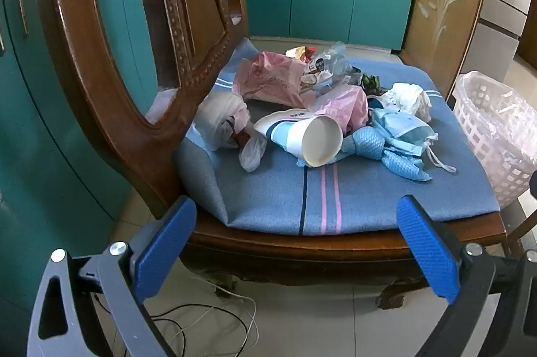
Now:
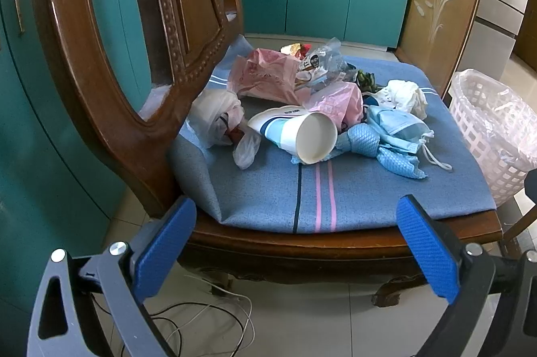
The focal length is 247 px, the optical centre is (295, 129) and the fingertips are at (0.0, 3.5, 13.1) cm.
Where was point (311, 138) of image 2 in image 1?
[317, 141]
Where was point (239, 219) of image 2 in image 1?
[245, 222]
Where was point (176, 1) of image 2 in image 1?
[182, 5]
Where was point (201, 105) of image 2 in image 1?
[207, 108]
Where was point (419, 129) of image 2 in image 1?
[423, 132]
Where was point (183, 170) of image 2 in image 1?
[189, 172]
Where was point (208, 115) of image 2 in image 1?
[214, 118]
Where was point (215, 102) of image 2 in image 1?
[221, 105]
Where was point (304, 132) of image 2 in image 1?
[310, 136]
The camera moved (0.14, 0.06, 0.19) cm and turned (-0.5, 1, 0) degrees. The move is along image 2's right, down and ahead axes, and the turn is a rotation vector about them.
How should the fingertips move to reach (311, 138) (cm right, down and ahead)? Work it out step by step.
Match in image 1: (317, 141)
Lens distortion: small
Corrected for the turn = (317, 141) rotated by (0.5, -1, 0) degrees = (313, 139)
Parallax in x = 313 - 311 = 2 px, too small to triangulate
Depth ≈ 24.1 cm
Right of the camera = (x - centre x) * depth / focal length = (311 - 295) * 24.1 / 247 = 1.6 cm
Down from the camera = (y - centre y) * depth / focal length = (138 - 129) * 24.1 / 247 = 0.9 cm
Offset = (right, down, depth) - fingertips = (1.6, 0.9, 24.1) - (0.0, 3.5, 13.1) = (1.6, -2.6, 11.0) cm
Between the fingers? no
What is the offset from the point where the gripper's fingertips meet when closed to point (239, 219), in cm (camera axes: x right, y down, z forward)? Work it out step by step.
Match in image 1: (245, 222)
Lens distortion: small
Corrected for the turn = (245, 222) rotated by (0.5, -1, 0) degrees = (241, 220)
Parallax in x = 241 - 239 = 2 px, too small to triangulate
Depth ≈ 20.9 cm
Right of the camera ≈ -5.1 cm
Down from the camera ≈ 8.2 cm
Offset = (right, down, depth) - fingertips = (-5.1, 8.2, 20.9) - (0.0, 3.5, 13.1) = (-5.1, 4.7, 7.8) cm
Between the fingers? no
